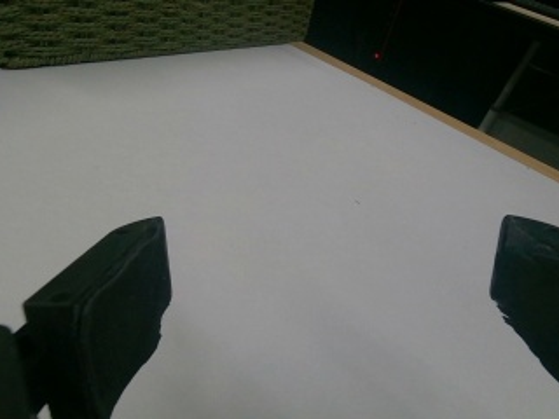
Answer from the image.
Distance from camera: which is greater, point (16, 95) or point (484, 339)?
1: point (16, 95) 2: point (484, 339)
1

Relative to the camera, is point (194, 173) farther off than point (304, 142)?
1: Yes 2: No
2

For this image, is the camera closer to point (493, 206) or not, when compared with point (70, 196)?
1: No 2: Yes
1

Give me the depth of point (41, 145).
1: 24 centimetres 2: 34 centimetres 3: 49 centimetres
1

